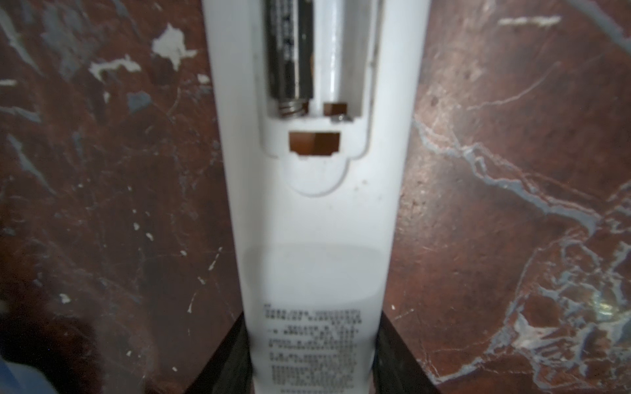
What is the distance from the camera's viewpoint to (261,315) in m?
0.07

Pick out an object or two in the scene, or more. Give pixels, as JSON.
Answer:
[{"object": "white remote control", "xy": [314, 221]}, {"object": "batteries", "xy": [290, 51]}]

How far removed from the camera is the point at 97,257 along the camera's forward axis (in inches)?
3.85

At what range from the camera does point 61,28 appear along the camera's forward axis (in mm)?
65

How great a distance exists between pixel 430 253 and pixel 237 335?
7.7 cm

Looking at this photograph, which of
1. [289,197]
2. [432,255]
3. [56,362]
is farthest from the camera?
[56,362]

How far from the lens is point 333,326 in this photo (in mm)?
75

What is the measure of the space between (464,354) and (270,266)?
0.11 m

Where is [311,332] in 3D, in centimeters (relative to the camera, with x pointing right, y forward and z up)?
(-0.1, 7.6, -4.4)

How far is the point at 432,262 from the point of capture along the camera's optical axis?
0.291ft

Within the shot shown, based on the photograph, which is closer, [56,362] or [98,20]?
[98,20]

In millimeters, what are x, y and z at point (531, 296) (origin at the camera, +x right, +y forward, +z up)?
(91, 92, -39)

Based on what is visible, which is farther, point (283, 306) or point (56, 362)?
point (56, 362)

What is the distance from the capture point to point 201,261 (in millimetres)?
95

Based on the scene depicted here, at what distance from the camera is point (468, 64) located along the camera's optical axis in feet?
0.20

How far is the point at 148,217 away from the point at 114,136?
1.18 inches

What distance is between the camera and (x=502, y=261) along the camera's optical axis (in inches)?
3.41
